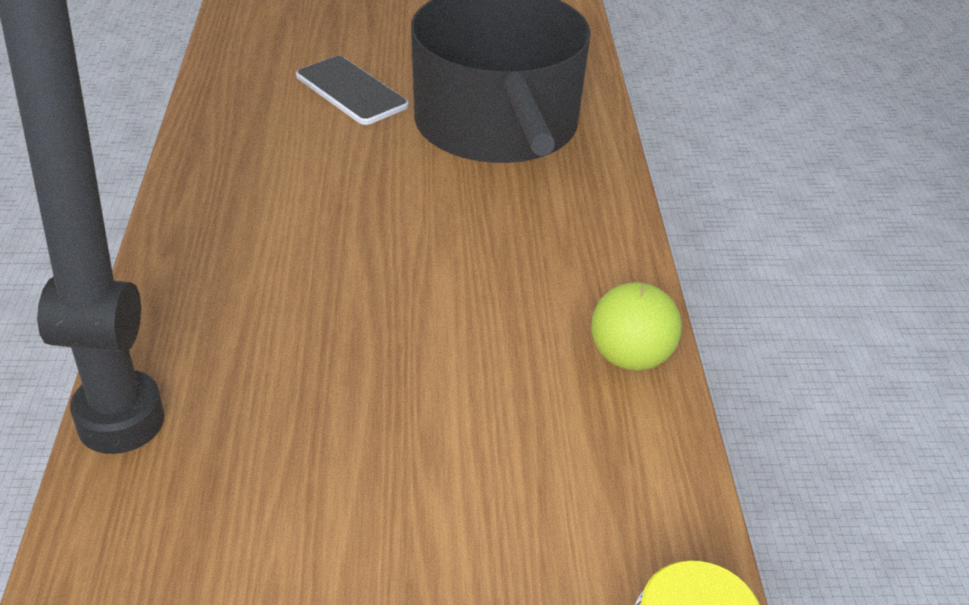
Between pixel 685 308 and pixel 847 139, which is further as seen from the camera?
pixel 847 139

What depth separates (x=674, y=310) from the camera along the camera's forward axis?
3.032 ft

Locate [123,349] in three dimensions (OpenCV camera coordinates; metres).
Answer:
(-0.269, 0.035, 0.796)

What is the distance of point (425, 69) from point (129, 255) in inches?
14.48

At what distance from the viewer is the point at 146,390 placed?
86.7cm

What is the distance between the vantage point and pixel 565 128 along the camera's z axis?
3.947 feet

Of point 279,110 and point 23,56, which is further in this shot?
point 279,110

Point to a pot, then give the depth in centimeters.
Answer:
(481, 97), 113.4 centimeters

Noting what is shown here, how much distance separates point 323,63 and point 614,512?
73.5 cm

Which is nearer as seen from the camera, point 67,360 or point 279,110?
point 279,110

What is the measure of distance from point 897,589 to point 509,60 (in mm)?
966

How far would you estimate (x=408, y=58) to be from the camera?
1356mm

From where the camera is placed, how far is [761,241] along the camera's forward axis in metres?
2.19

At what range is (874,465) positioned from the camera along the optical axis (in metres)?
1.76

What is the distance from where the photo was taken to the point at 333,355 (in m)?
0.95

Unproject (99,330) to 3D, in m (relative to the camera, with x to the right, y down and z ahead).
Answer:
(-0.280, 0.021, 0.777)

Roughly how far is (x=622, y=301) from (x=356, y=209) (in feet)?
1.10

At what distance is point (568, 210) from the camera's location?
1.13 m
